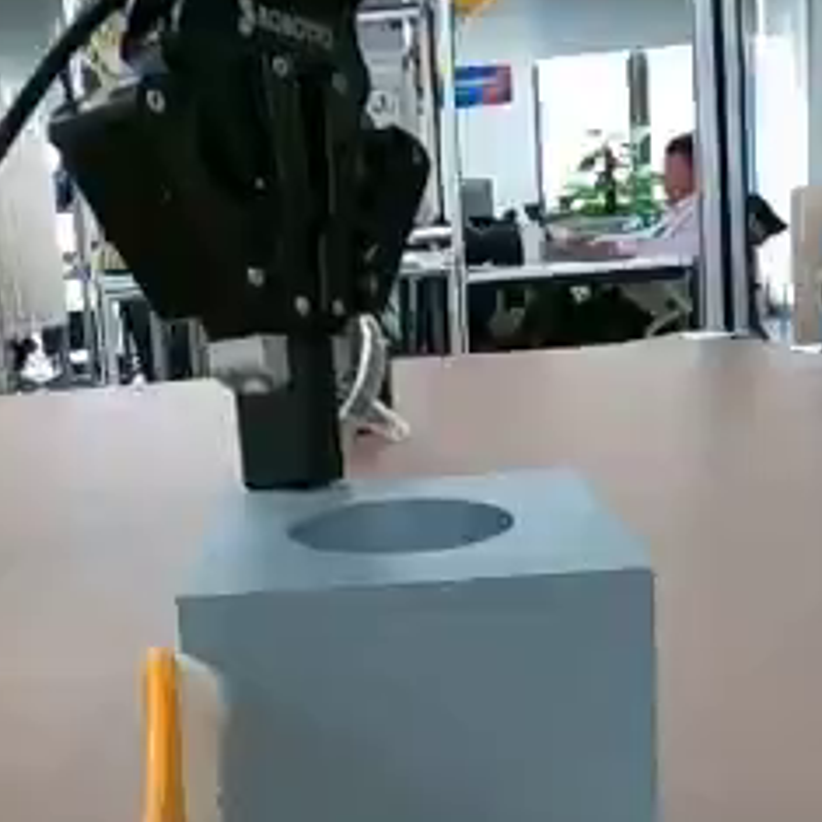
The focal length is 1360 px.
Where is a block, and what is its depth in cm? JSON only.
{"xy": [431, 645], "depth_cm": 25.4}
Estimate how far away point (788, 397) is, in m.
0.955
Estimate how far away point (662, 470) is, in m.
0.742
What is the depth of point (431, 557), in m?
0.265
